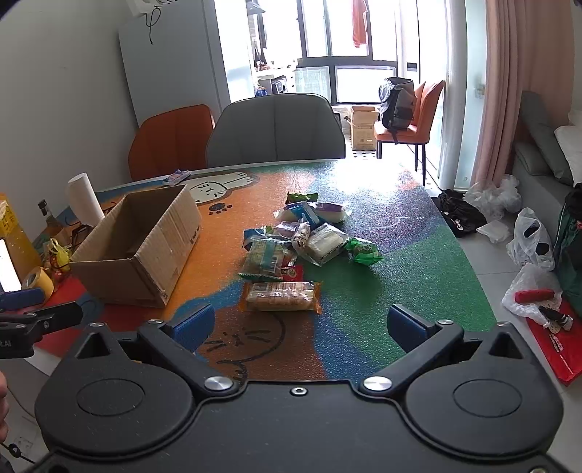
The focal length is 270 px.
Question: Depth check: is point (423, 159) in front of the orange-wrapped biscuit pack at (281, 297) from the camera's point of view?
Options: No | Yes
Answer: No

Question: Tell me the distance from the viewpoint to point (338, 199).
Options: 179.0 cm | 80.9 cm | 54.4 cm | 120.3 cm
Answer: 54.4 cm

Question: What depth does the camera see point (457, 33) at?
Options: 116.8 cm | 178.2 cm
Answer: 116.8 cm

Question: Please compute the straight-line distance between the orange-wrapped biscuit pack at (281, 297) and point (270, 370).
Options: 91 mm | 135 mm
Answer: 91 mm

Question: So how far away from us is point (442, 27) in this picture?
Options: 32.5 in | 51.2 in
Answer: 51.2 in

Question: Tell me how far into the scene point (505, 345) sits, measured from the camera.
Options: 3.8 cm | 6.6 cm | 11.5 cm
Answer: 6.6 cm

